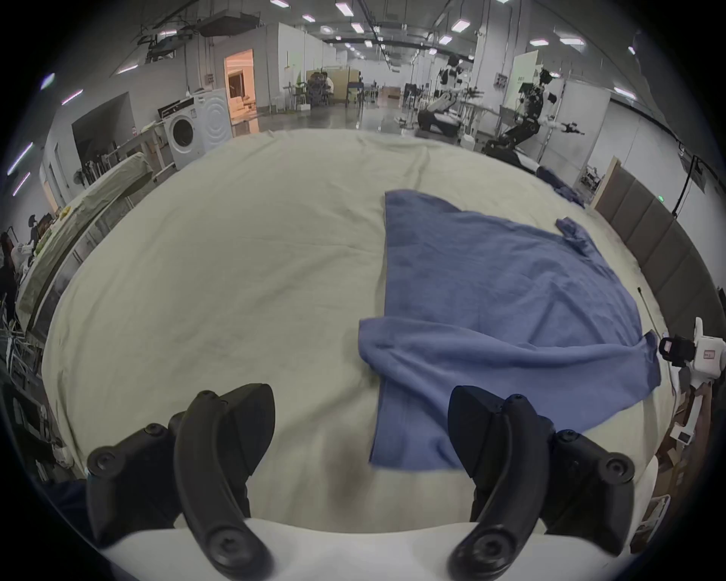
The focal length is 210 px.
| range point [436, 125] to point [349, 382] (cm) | 409.4 |
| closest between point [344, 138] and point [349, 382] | point [349, 382] |
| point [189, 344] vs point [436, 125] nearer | point [189, 344] |
